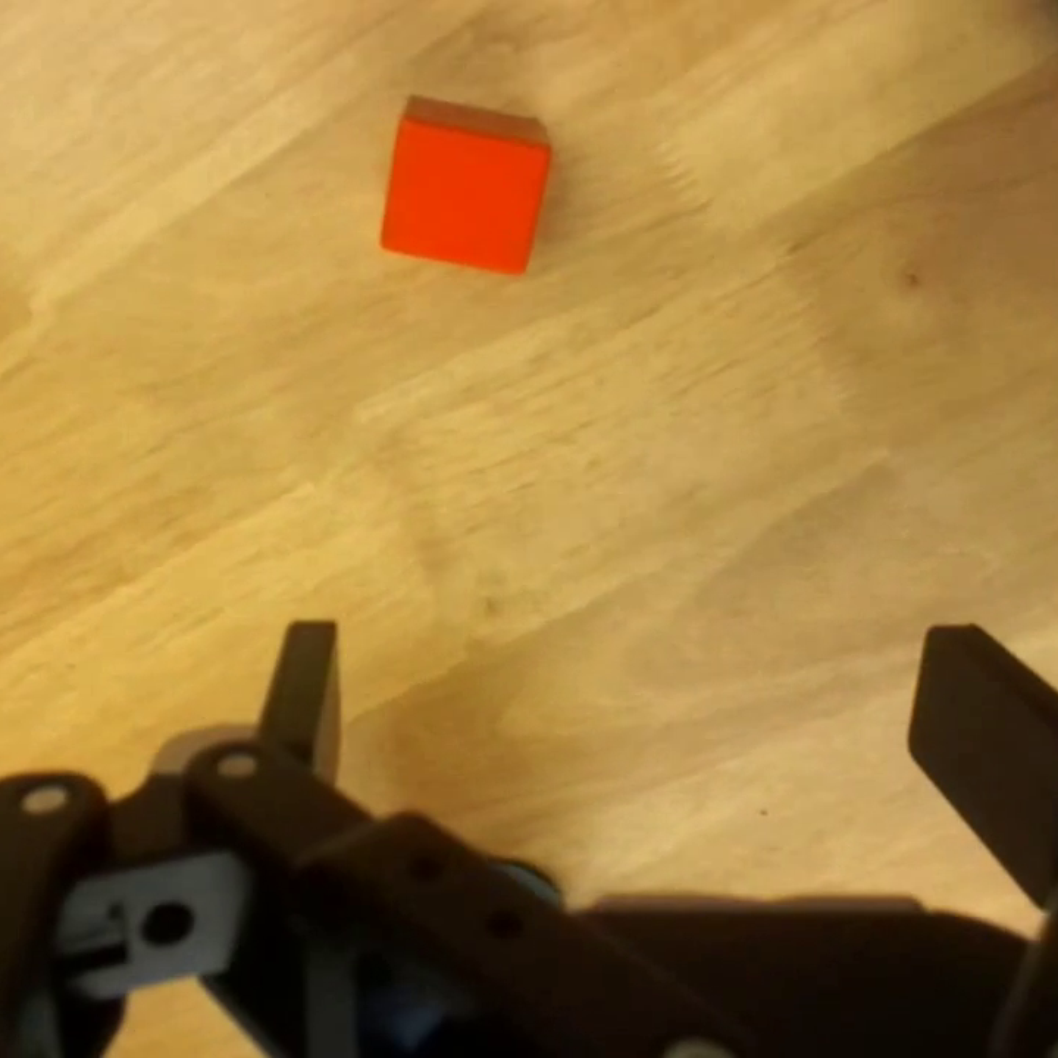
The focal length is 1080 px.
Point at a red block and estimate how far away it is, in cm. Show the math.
Position in the image: (466, 194)
Endpoints: (451, 263), (480, 108)
Size in the image = √((480 − 451)² + (263 − 108)²) = 158 px
Actual size ≈ 3.5 cm
Distance = focal length × actual size / size in the image = 1080 × 3.5 / 158 = 23.9 cm
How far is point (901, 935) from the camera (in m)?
0.093
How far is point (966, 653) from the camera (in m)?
0.146
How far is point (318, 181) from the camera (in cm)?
26.6
